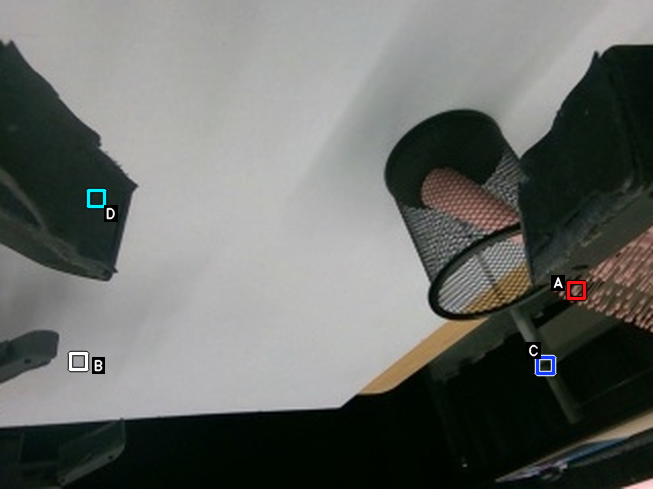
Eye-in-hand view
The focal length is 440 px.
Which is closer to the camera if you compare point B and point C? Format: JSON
{"result": "point B"}

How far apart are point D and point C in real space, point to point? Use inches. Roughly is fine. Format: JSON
{"result_in": 72}

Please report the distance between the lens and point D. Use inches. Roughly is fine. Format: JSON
{"result_in": 4}

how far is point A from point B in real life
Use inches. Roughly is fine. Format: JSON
{"result_in": 16}

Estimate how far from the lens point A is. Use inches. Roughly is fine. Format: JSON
{"result_in": 9}

